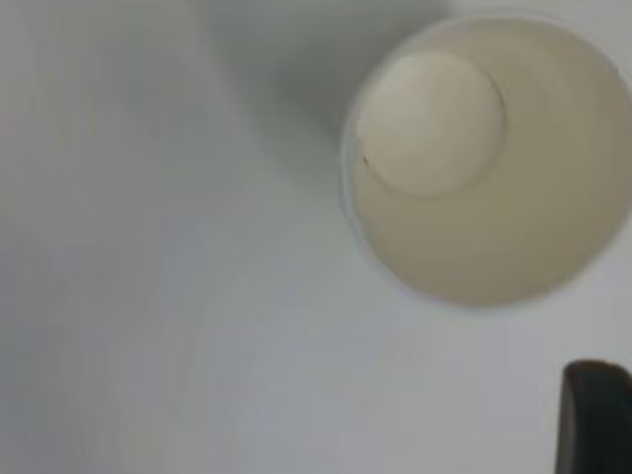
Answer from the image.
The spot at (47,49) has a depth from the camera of 40.1 centimetres.
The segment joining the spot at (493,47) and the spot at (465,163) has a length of 4.9 centimetres.
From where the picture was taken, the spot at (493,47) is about 40.3 centimetres away.
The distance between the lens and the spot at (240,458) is 43.8 centimetres.
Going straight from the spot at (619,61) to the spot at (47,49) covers 22.8 centimetres.
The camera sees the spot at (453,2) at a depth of 40.6 centimetres.
